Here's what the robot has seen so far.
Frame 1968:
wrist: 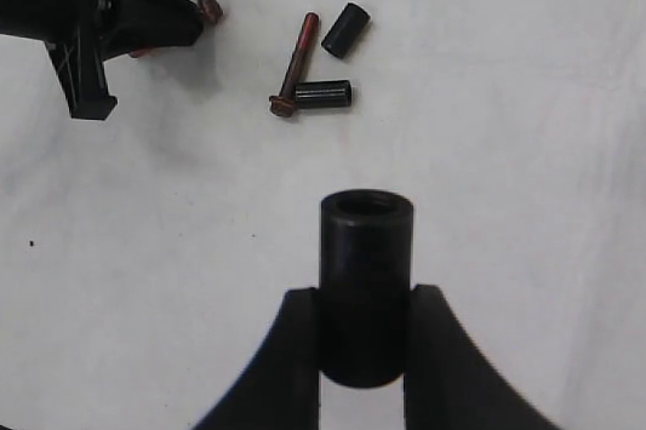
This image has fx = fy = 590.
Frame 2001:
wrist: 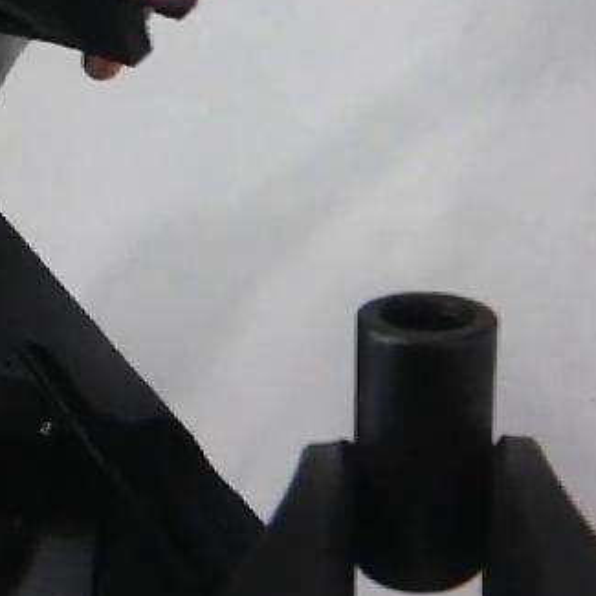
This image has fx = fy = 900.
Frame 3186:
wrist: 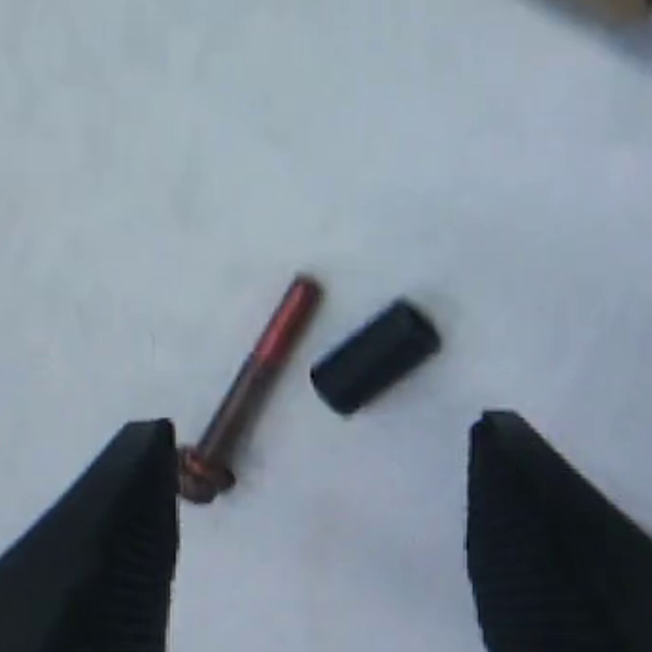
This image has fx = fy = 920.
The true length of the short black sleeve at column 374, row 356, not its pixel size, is 3.8 centimeters.
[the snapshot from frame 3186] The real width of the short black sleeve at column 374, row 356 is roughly 1.8 centimeters.
